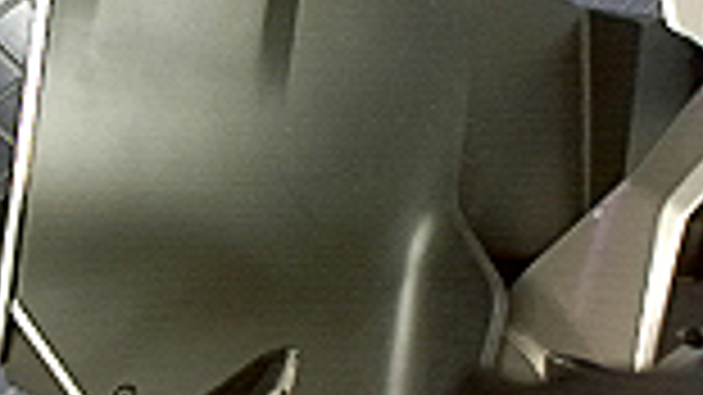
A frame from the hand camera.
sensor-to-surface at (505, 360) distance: 22.5 cm.
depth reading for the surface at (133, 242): 17.3 cm.
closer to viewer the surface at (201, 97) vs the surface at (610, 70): The surface at (201, 97).
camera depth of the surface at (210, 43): 18.4 cm.
